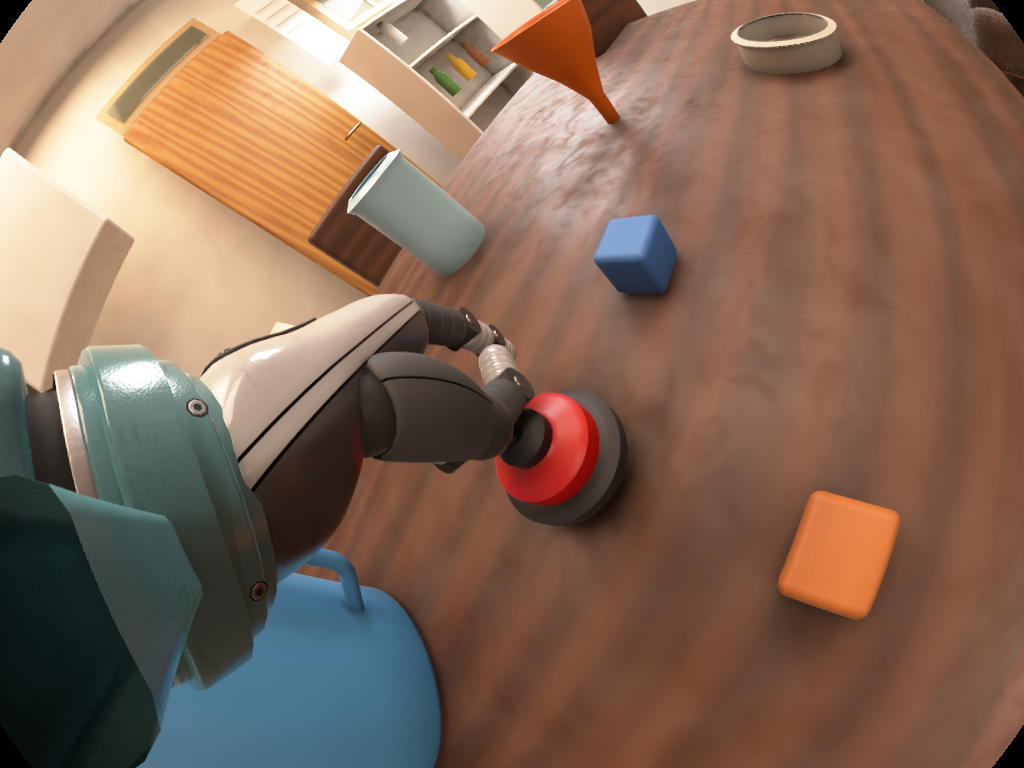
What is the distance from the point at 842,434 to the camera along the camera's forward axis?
4.08 inches

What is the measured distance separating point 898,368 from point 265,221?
77.41 inches

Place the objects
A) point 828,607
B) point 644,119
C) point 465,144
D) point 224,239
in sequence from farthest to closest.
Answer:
point 465,144 > point 224,239 > point 644,119 > point 828,607

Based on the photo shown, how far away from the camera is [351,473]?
0.070 m

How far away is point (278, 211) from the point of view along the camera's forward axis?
54.30 inches

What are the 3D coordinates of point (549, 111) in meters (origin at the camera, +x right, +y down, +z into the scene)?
(0.056, -0.405, 0.446)

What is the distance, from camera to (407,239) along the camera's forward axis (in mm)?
343

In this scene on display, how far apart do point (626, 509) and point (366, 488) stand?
25.1cm

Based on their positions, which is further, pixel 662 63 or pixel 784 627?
pixel 662 63

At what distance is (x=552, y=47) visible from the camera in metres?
0.224

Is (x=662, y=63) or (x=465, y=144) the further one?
(x=465, y=144)

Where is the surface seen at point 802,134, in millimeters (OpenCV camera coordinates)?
(198, -170, 156)

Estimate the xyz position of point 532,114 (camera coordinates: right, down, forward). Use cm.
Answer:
(3.3, -43.4, 48.7)

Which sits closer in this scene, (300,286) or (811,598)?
(811,598)

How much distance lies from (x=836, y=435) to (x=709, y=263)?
0.378ft

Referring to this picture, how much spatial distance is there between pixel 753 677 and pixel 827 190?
0.797 feet

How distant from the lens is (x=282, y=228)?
1413 millimetres

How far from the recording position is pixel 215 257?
4.476ft

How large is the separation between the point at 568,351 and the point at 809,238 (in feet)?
0.517

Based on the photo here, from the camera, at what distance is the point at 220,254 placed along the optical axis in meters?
1.379

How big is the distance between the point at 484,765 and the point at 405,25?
2.675m

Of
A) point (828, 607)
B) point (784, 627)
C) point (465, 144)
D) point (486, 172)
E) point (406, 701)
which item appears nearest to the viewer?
point (828, 607)

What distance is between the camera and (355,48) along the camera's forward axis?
114.6cm
